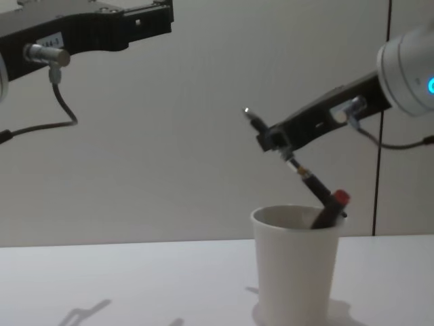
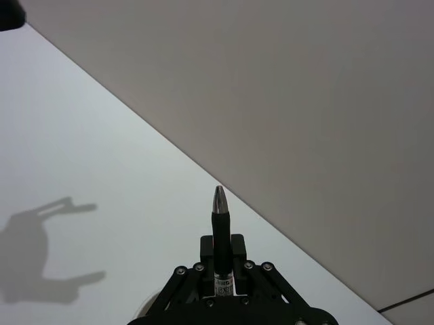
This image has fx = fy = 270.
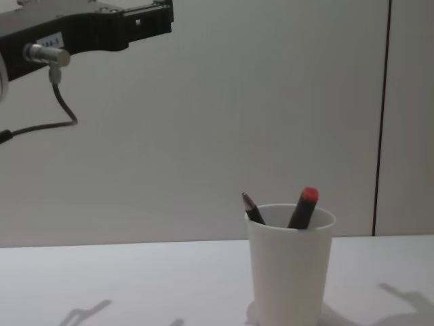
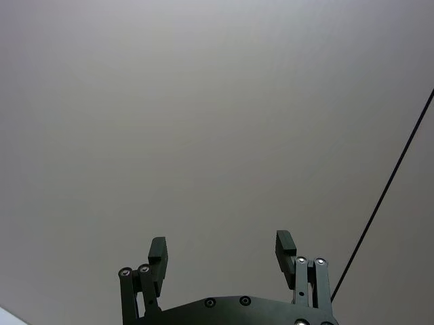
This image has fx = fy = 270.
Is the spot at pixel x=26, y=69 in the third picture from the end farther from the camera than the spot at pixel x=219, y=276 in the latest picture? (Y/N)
Y
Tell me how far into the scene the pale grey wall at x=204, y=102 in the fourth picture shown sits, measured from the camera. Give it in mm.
around 418 millimetres
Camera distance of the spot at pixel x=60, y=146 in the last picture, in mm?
around 495 millimetres
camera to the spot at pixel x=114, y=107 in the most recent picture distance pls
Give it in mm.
around 460 millimetres
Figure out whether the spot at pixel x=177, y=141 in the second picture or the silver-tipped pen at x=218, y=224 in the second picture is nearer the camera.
the silver-tipped pen at x=218, y=224 in the second picture
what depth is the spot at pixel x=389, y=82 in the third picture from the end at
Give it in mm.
around 255 millimetres
